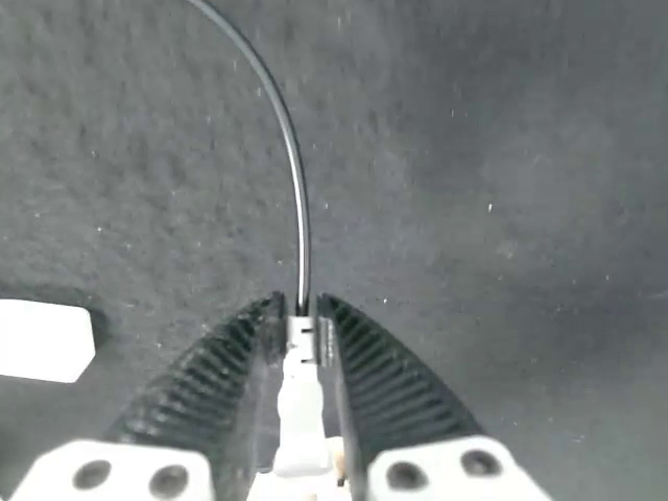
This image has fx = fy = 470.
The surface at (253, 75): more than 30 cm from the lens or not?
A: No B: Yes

A

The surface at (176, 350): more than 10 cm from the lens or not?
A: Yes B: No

A

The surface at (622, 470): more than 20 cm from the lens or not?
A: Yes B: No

A

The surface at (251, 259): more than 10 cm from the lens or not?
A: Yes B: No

A

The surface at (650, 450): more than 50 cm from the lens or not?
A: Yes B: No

B

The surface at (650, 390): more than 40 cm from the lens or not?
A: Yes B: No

B

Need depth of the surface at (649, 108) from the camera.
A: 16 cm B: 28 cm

A

